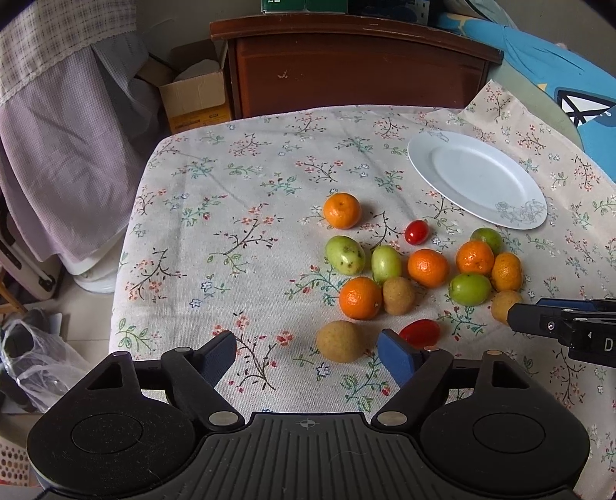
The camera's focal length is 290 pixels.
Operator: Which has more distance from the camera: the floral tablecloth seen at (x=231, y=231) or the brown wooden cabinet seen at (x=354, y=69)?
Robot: The brown wooden cabinet.
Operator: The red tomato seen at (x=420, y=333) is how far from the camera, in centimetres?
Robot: Roughly 17.6 cm.
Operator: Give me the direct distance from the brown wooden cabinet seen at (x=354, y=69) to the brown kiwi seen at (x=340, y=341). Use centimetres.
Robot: Roughly 40.2 cm.
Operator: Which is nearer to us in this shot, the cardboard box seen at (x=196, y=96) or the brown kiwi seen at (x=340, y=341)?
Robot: The brown kiwi.
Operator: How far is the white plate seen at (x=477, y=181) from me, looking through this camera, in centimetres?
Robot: Roughly 31.0 cm.
